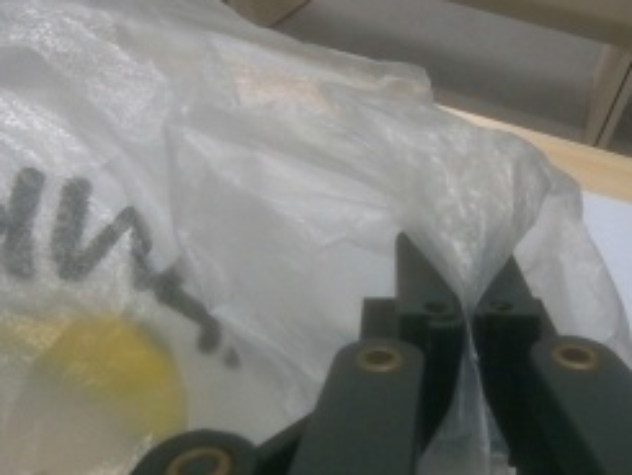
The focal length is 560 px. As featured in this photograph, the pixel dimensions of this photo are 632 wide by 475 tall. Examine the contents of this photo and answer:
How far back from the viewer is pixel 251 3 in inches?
74.37

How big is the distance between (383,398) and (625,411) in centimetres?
2.6

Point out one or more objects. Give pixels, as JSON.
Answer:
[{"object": "bag", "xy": [277, 179]}]

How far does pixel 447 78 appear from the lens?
6.262 ft

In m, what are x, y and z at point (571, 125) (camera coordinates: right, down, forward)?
(0.844, -0.372, 1.750)

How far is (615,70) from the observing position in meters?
1.497

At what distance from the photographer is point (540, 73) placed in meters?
1.979

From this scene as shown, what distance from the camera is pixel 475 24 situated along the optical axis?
2236 mm

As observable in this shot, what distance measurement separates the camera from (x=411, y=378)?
0.216 feet

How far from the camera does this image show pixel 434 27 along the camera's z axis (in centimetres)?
219.2

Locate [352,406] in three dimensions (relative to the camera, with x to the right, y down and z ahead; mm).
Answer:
(4, 19, 62)

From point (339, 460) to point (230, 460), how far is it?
0.43 inches

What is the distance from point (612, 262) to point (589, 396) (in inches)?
11.49

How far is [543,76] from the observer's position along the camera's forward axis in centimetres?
196.9
